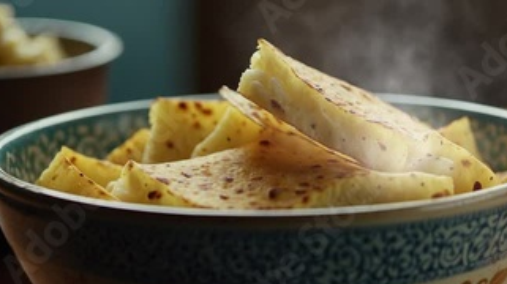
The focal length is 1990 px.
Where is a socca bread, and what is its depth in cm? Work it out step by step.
Location: (356, 122)
Endpoints: (245, 71), (491, 185)
Span in the image = sqrt((491 - 245)^2 + (185 - 71)^2) = 271 px
Actual span: about 8.3 cm
Distance = focal length * actual span / span in the image = 1990 * 8.3 / 271 = 60.9 cm
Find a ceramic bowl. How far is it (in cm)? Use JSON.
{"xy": [280, 267], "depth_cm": 57.0}
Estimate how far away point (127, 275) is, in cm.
58.3
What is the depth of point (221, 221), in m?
0.563
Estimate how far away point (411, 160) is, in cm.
61.6
